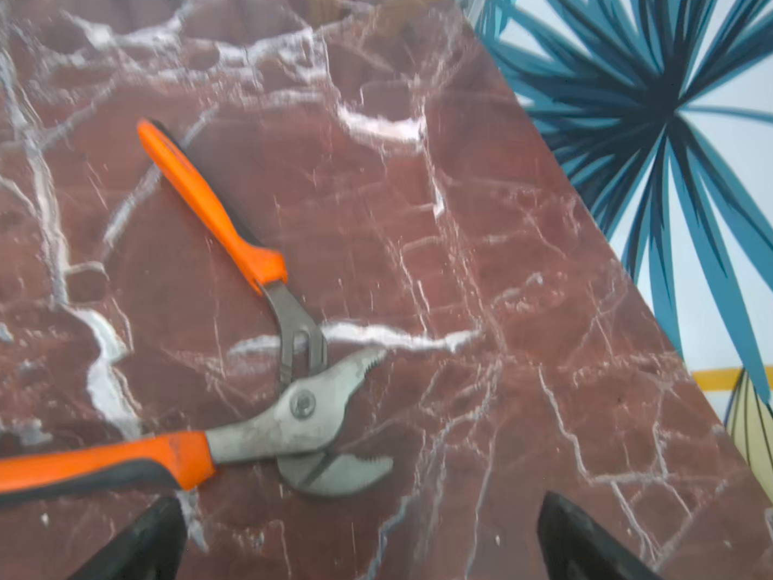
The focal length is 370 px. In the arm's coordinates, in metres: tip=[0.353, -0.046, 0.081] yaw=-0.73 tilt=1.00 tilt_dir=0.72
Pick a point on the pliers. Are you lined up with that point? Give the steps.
Pliers: pixel (299, 408)
Going straight down, the gripper lands at: (332, 519)
Gap right in the picture ≈ -0.018 m
Gap up in the picture ≈ 0.038 m
Picture right, in the arm's axes = (cos(yaw), sin(yaw)) = (cos(-0.73), sin(-0.73)) = (0.745, -0.667)
Picture up, in the arm's axes = (-sin(yaw), cos(yaw)) = (0.667, 0.745)
Move = gap right × picture right + gap up × picture up = -0.018 × (0.745, -0.667) + 0.038 × (0.667, 0.745) = (0.012, 0.040) m
New position = tip + move = (0.353, -0.046) + (0.012, 0.040) = (0.365, -0.006) m
Distance to move = √(0.012² + 0.040²) = 0.042 m
Lined up (within 0.02 m)? 0.042 ≥ 0.02, so no
